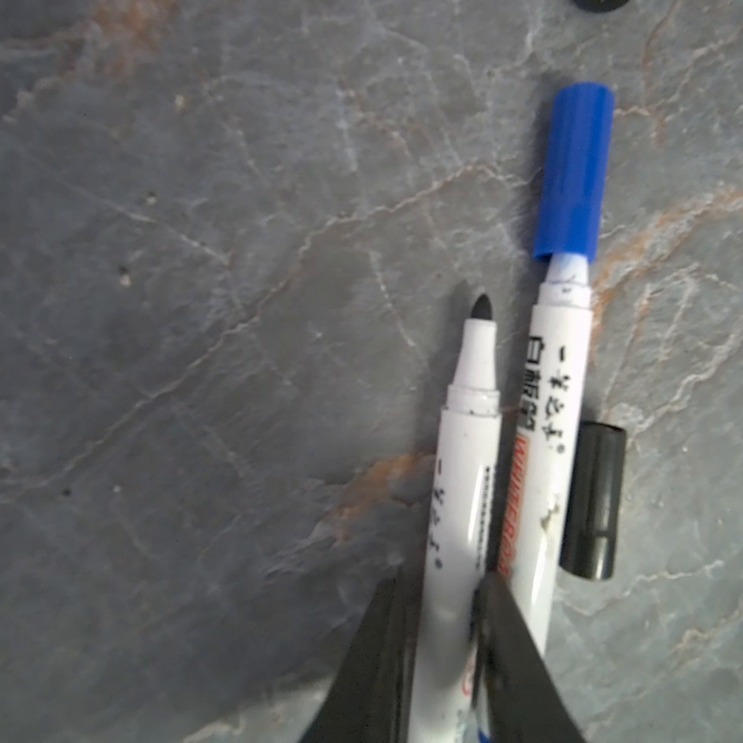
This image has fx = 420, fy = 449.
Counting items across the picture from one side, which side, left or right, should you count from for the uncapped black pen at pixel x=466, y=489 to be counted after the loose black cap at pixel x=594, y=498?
right
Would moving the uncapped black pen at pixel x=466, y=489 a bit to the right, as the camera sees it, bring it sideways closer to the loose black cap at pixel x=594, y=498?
yes
